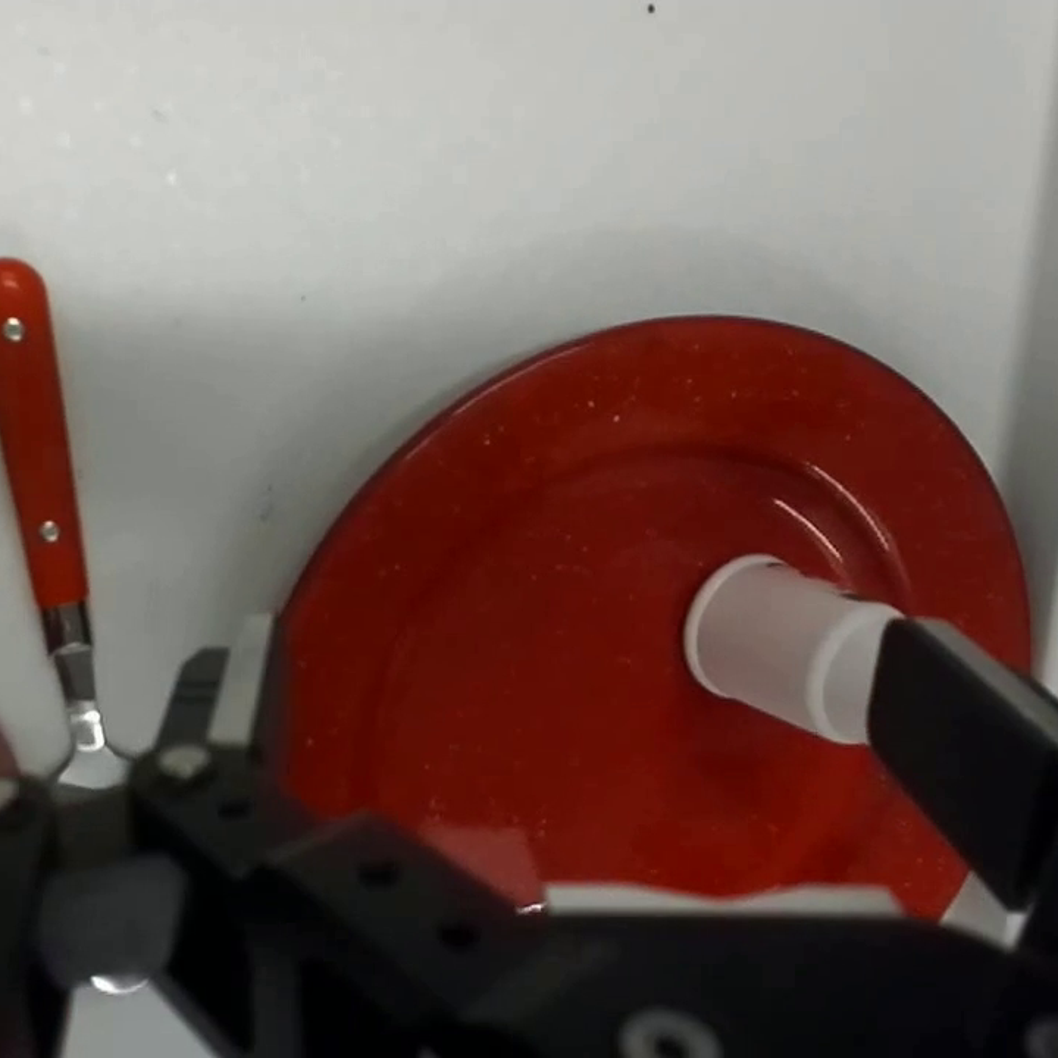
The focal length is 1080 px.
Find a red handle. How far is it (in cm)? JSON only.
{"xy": [9, 288], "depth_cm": 25.9}
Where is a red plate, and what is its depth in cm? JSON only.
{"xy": [688, 443], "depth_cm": 30.6}
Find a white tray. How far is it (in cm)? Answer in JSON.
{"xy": [335, 196], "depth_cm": 27.9}
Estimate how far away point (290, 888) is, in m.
0.09
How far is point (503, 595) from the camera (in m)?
0.31
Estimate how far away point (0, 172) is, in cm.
26.0
